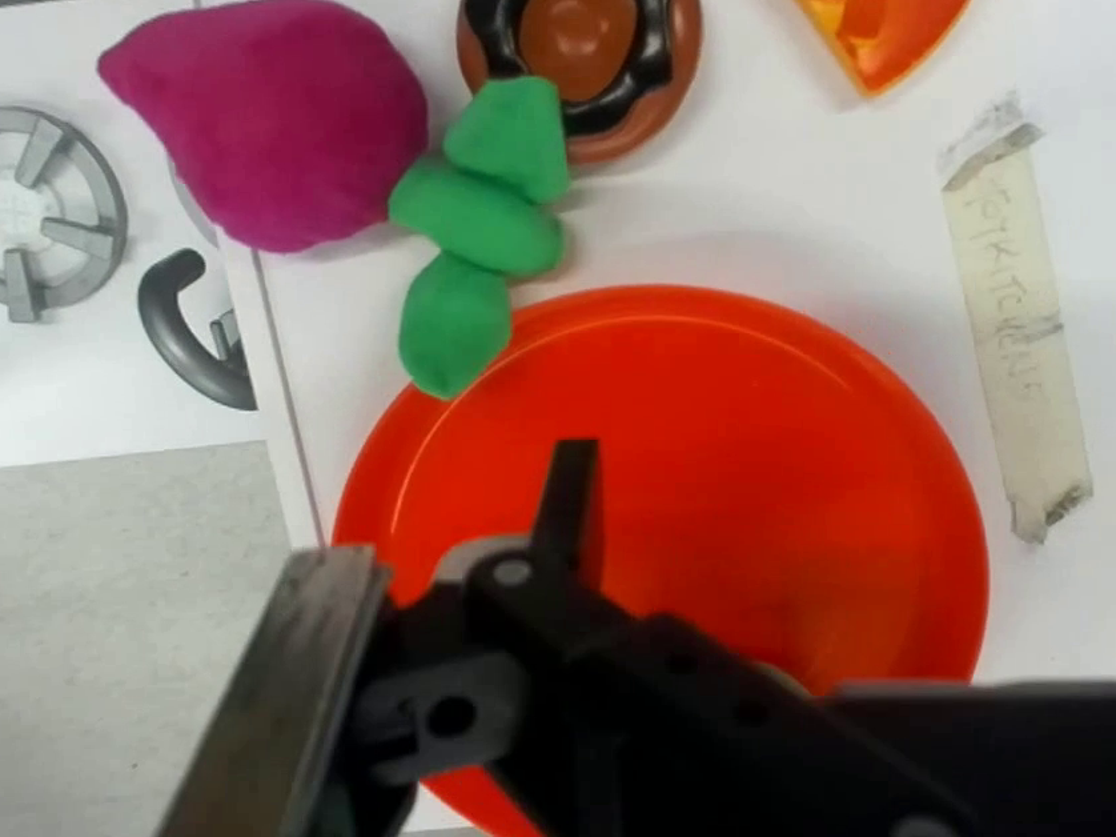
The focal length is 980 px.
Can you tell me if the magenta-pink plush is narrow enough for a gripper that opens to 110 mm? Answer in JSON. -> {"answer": true}
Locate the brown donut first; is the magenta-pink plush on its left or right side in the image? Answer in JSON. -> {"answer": "left"}
